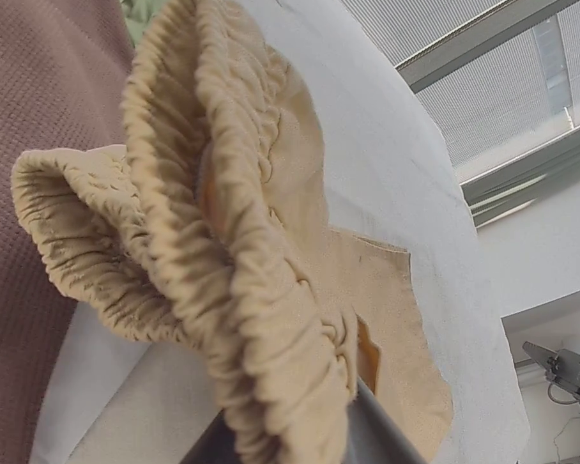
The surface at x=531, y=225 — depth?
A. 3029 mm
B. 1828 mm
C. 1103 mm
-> B. 1828 mm
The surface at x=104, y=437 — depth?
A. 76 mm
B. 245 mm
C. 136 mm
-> C. 136 mm
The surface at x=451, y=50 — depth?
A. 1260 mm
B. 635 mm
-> A. 1260 mm
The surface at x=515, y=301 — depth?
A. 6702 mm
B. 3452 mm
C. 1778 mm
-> C. 1778 mm
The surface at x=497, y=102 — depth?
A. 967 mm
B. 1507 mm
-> B. 1507 mm
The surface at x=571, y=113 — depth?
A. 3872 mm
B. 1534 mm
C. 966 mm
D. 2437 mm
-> B. 1534 mm
